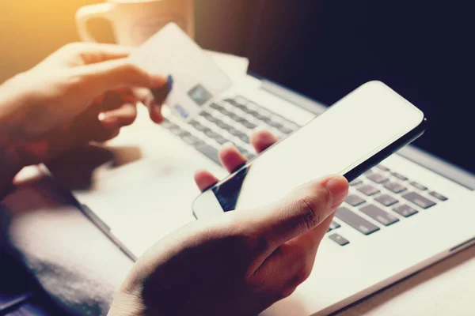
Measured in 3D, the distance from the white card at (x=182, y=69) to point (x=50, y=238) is 19.2 centimetres.
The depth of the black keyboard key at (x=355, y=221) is 40.8 centimetres.
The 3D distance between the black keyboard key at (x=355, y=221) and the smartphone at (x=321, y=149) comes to 5.0 centimetres.
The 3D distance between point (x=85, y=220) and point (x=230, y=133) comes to 13.7 centimetres.
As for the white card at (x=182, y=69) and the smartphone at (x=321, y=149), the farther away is the white card.
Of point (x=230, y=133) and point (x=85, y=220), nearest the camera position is point (x=85, y=220).
